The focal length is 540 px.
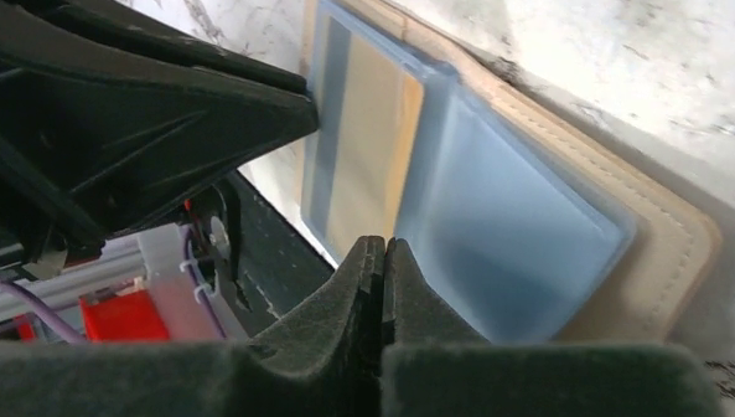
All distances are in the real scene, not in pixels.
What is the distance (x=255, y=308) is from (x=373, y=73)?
0.23 m

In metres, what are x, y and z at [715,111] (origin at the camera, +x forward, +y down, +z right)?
(0.091, -0.017, 0.063)

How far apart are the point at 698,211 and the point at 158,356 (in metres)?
0.10

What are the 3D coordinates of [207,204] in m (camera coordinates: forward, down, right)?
(0.370, -0.003, -0.106)

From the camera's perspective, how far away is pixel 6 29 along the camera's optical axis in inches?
5.46

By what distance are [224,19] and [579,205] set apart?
222 mm

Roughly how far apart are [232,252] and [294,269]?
81mm

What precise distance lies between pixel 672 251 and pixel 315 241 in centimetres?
17.5

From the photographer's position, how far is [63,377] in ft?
0.11

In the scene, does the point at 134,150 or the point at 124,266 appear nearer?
the point at 134,150

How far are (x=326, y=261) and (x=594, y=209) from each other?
0.512 feet

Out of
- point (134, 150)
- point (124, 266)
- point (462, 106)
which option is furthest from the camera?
point (124, 266)

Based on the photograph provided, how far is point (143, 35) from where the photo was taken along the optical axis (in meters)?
0.17

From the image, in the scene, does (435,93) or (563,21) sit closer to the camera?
(563,21)

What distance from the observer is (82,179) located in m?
0.17

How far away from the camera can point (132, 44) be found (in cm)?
16.9

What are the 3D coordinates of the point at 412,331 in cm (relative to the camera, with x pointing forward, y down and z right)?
(8.3, 1.9, 0.7)

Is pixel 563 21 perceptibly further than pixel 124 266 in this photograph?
No

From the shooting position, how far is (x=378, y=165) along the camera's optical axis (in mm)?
175

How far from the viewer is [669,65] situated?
0.314ft

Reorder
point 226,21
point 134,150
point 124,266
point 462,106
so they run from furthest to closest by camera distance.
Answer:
point 124,266, point 226,21, point 134,150, point 462,106

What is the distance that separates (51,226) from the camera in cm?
17.6

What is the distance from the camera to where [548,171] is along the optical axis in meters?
0.12
